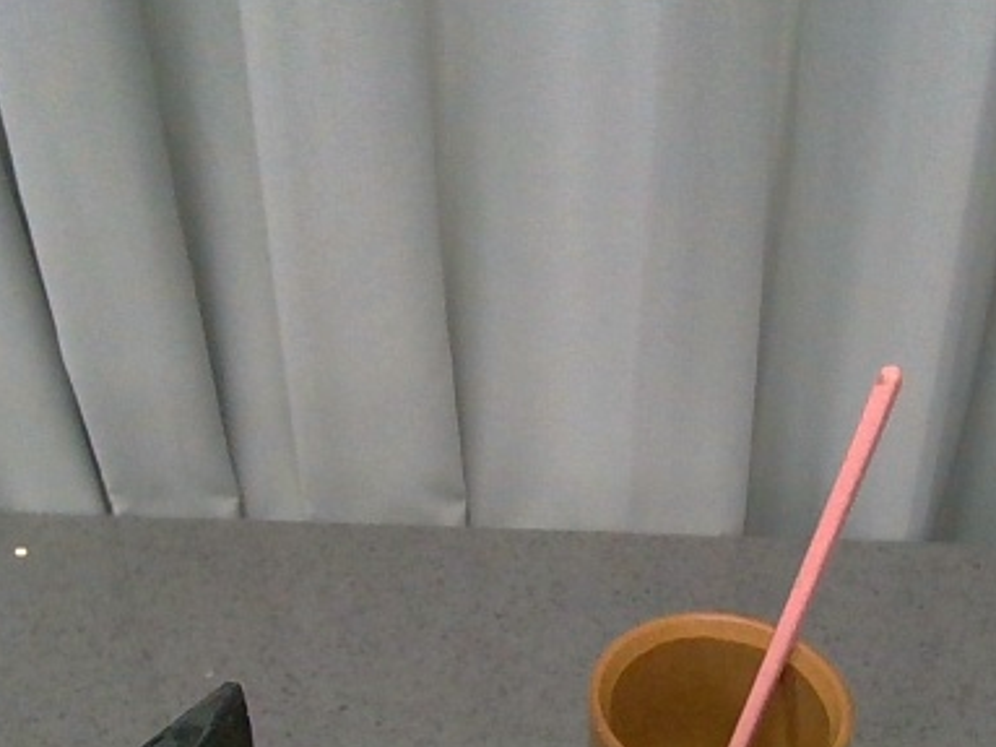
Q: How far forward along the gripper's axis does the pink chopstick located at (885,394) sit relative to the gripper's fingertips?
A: 22 centimeters
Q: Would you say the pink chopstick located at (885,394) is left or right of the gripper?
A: right
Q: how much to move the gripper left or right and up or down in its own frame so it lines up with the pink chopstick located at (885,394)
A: right 9 centimeters / down 7 centimeters
